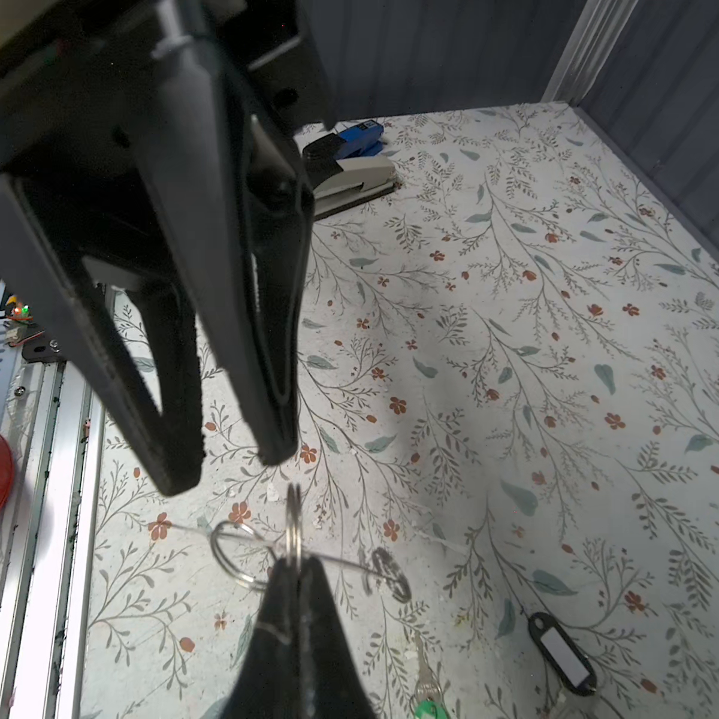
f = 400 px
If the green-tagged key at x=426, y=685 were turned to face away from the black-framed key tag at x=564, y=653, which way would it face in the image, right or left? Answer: left
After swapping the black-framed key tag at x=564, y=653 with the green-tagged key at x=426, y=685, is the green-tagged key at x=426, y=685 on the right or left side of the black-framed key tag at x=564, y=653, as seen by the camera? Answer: right
